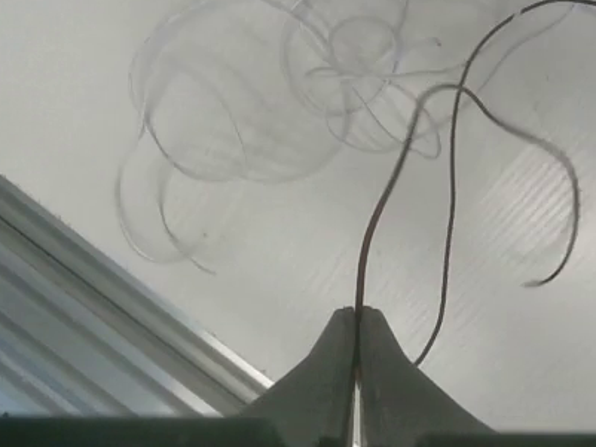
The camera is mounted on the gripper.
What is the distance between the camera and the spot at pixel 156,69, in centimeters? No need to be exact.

32 cm.

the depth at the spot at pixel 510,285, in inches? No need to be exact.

12 in.

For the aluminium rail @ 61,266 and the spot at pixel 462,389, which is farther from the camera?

The aluminium rail @ 61,266.

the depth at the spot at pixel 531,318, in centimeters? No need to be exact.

30 cm.

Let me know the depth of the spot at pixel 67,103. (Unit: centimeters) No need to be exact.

34 cm.

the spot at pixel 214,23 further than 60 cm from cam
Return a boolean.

False

